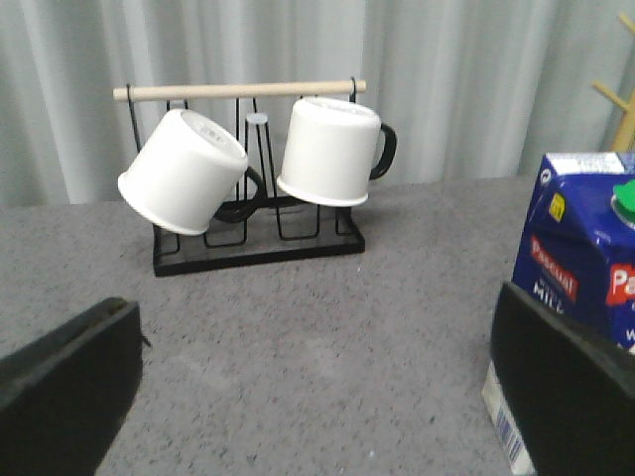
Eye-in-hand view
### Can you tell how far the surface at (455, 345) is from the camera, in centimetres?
42.8 centimetres

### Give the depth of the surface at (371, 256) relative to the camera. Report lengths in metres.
0.547 metres

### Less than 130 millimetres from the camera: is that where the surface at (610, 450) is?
yes

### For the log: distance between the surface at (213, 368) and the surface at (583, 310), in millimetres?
273 millimetres

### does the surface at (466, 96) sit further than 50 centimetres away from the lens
yes

